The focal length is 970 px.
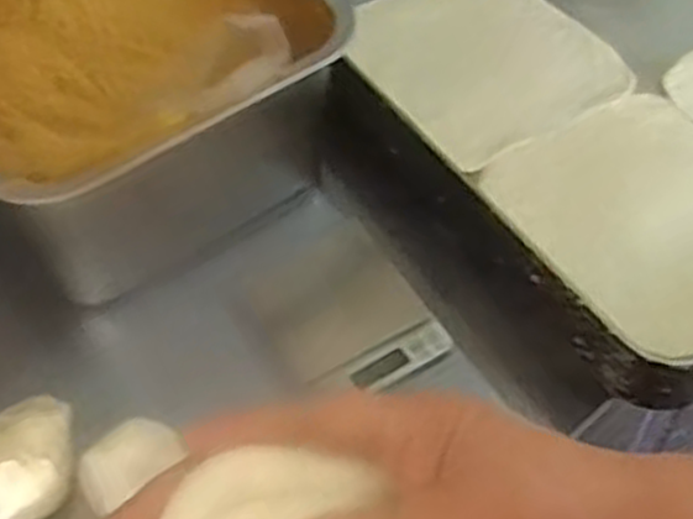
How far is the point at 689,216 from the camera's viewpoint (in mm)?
652

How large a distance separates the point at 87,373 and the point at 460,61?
1.198 feet

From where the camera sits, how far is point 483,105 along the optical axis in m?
0.716

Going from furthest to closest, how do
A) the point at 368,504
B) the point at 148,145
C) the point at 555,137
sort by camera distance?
1. the point at 555,137
2. the point at 148,145
3. the point at 368,504

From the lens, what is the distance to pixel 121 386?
2.333 feet

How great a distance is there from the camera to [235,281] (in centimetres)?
63.7

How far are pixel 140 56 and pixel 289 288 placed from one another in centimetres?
20.9

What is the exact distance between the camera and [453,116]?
705 millimetres

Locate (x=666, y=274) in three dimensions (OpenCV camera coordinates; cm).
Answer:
(20.4, 0.9, 61.9)

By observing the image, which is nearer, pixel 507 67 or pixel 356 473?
pixel 356 473

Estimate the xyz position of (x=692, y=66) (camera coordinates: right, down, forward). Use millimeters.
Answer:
(272, -152, 746)

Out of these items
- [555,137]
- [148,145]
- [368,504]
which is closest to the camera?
[368,504]

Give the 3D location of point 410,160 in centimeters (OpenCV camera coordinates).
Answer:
(4.7, -7.3, 70.8)

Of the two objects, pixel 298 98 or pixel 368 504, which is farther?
pixel 298 98

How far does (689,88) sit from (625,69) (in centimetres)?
5.1

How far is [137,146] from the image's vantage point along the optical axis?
22.80 inches

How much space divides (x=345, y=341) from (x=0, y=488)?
0.218 meters

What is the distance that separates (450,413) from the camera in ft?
1.032

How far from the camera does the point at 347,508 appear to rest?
1.027 ft

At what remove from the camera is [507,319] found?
29.05 inches

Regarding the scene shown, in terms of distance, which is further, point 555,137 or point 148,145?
point 555,137

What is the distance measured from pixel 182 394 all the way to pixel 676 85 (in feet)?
1.431

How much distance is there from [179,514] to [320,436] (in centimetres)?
5.0
